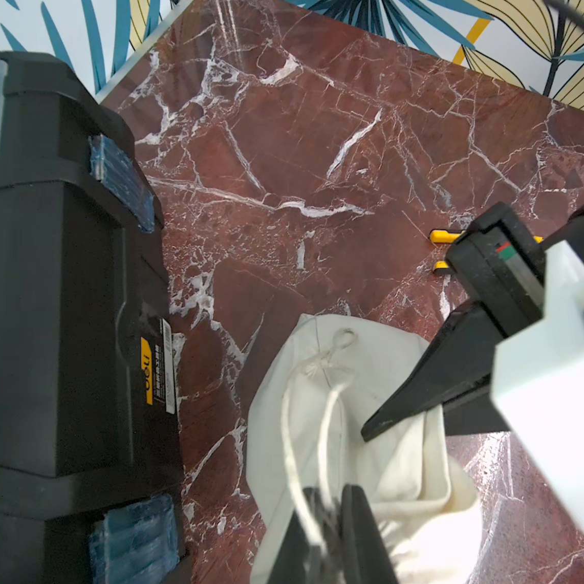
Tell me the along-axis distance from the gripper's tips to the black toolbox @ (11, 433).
~5.8 cm
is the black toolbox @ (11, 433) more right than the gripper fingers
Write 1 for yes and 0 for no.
0
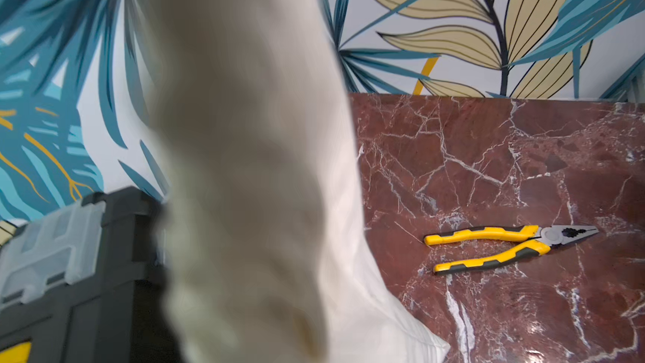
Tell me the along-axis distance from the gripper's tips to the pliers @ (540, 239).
~19.0 cm
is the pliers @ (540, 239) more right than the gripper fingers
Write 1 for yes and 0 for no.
1
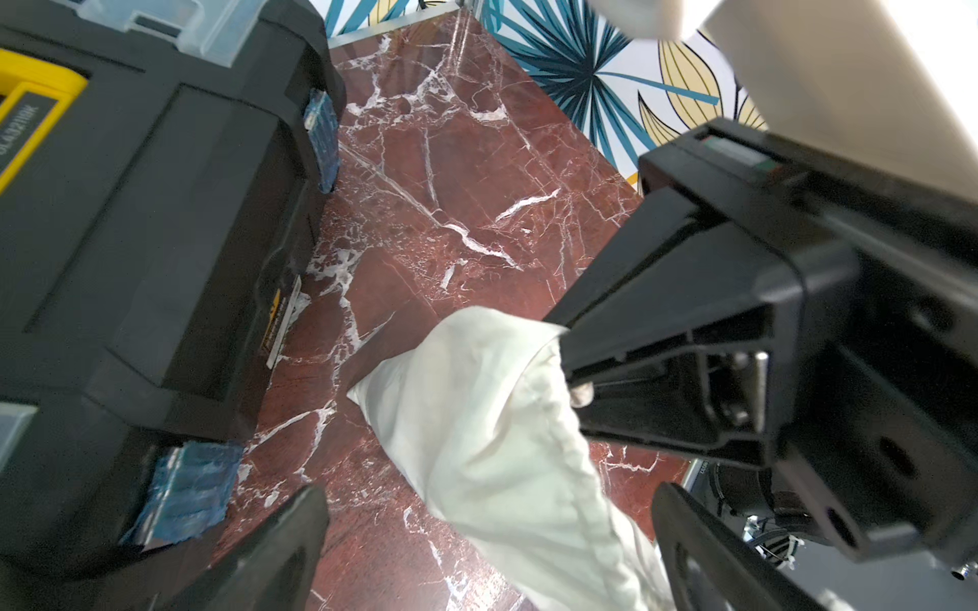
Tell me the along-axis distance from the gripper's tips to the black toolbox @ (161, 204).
~11.6 cm
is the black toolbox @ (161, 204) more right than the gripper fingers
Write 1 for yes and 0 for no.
0
